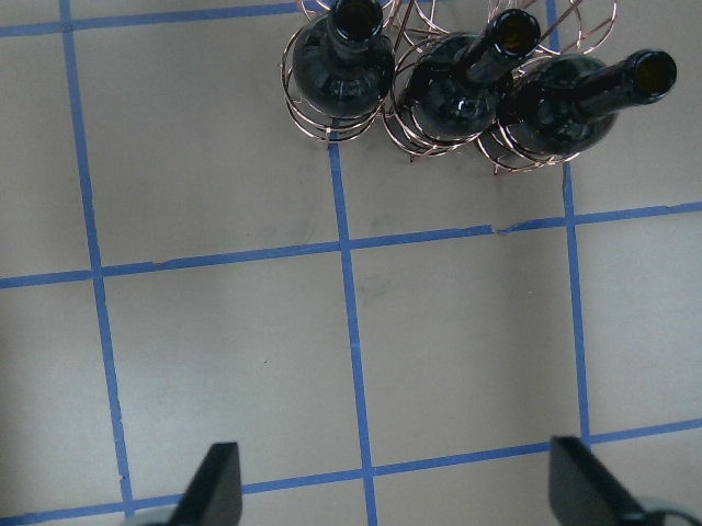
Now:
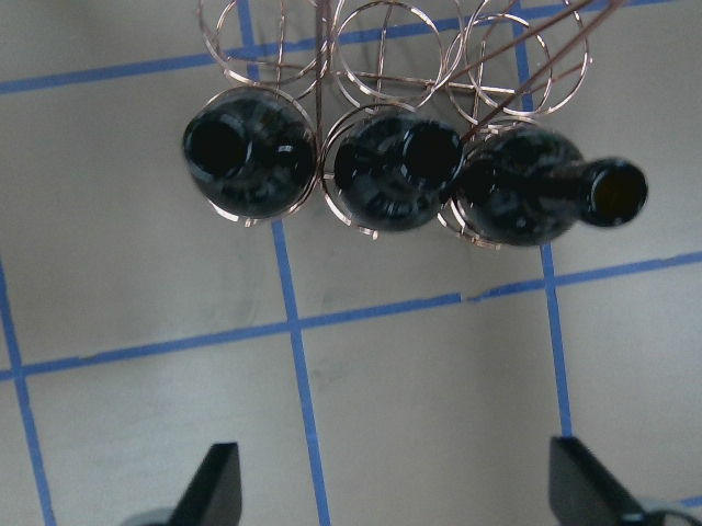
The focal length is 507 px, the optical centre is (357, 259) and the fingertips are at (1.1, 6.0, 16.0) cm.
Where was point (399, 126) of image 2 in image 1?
[468, 40]
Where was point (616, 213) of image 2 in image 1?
[654, 89]
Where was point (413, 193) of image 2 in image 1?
[479, 92]
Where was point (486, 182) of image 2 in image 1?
[536, 95]
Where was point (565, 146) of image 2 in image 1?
[601, 65]
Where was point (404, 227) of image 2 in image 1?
[464, 129]
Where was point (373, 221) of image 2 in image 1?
[441, 122]
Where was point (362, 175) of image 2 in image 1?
[440, 81]
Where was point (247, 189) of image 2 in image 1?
[345, 85]
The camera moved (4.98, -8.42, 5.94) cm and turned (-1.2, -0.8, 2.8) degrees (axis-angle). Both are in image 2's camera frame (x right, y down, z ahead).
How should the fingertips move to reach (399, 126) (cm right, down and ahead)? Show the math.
In image 1: (468, 40)
Lens distortion: small
With the camera's turn undone = (468, 40) rotated by (1.2, 0.8, -2.8) degrees = (465, 21)
Shift in y = 21 − 126 = -105 px
Pixels from centre = 21 − 259 = -238 px
Depth = (focal length × move down − pixels from centre × move ahead) / shift = (507 × (-8.42) − (-238) × 5.94) / (-105) = (-4268.94 − (-1413.72)) / (-105) = -2855.22 / (-105) = 27.2 cm
Right of the camera = (x − centre x) × depth / focal length = (399 − 357) × 27.2 / 507 = 2.3 cm
Down from the camera = (y − centre y) × depth / focal length = (126 − 259) × 27.2 / 507 = -7.1 cm
Offset = (right, down, depth) − fingertips = (2.3, -7.1, 27.2) − (1.1, 6.0, 16.0) = (1.2, -13.1, 11.2) cm
If I closed now, would that point be between the fingertips? no
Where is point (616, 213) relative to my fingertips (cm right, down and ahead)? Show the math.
In image 1: (654, 89)
Lens distortion: small
With the camera's turn undone = (654, 89) rotated by (1.2, 0.8, -2.8) degrees = (657, 61)
Shift in y = 61 − 213 = -152 px
Pixels from centre = 61 − 259 = -198 px
Depth = (focal length × move down − pixels from centre × move ahead) / shift = (507 × (-8.42) − (-198) × 5.94) / (-152) = (-4268.94 − (-1176.12)) / (-152) = -3092.82 / (-152) = 20.3 cm
Right of the camera = (x − centre x) × depth / focal length = (616 − 357) × 20.3 / 507 = 10.4 cm
Down from the camera = (y − centre y) × depth / focal length = (213 − 259) × 20.3 / 507 = -1.8 cm
Offset = (right, down, depth) − fingertips = (10.4, -1.8, 20.3) − (1.1, 6.0, 16.0) = (9.3, -7.8, 4.3) cm
If I closed now, would that point be between the fingertips? no
